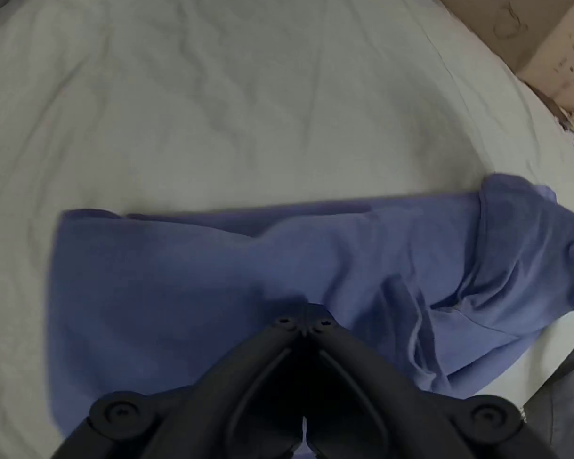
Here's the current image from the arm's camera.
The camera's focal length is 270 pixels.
what depth is the surface at (236, 165) at
(A) 15 in (B) 7 in (C) 10 in (D) 5 in
=> B
How far from the camera would you say the surface at (322, 164) is?
(A) 2 in (B) 8 in (C) 4 in (D) 15 in
=> B
From where the camera sits, does the surface at (105, 208) lie nearer than the surface at (351, 39)?
(A) Yes (B) No
=> A
Of the surface at (84, 216) and the surface at (105, 156), which sits deeper in the scene?
(A) the surface at (105, 156) (B) the surface at (84, 216)
=> A
Depth reading at the surface at (441, 353)?
(A) 5 in (B) 3 in (C) 2 in (D) 1 in
=> A
The surface at (105, 208) from the surface at (236, 165), distance?
(A) 4 in (B) 7 in
=> A
